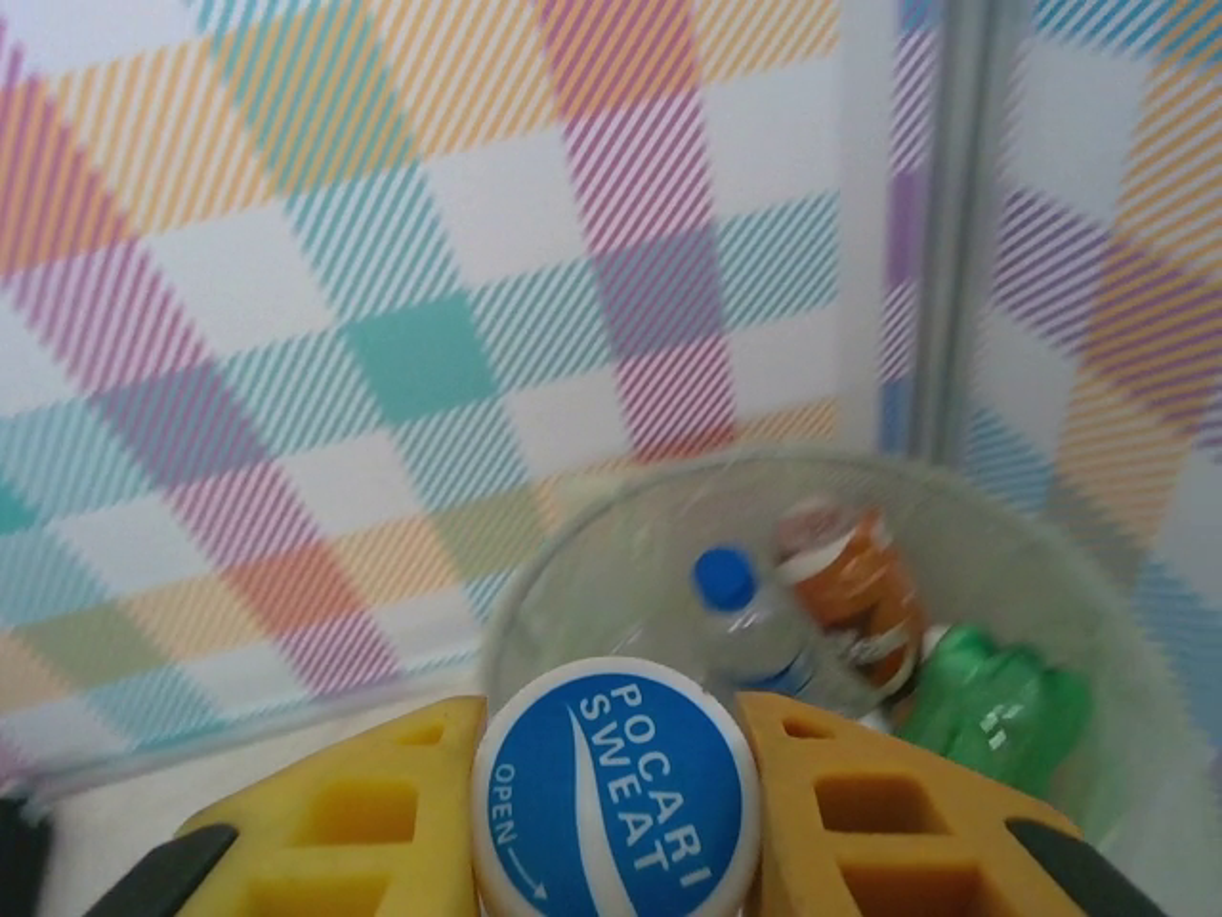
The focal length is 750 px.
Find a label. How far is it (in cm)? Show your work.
Location: (613, 812)
Endpoints: (488, 796), (742, 791)
Span in the image = sqrt((742 - 488)^2 + (796 - 791)^2) = 254 px
Actual span ≈ 2.3 cm
Distance = focal length * actual span / span in the image = 750 * 2.3 / 254 = 6.8 cm
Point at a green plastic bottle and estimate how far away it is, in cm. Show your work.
Location: (995, 707)
Endpoints: (921, 673), (1075, 741)
Span in the image = sqrt((1075 - 921)^2 + (741 - 673)^2) = 168 px
Actual span ≈ 6.8 cm
Distance = focal length * actual span / span in the image = 750 * 6.8 / 168 = 30.4 cm
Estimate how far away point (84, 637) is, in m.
0.617
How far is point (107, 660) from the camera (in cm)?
63.6
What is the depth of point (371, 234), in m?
0.466
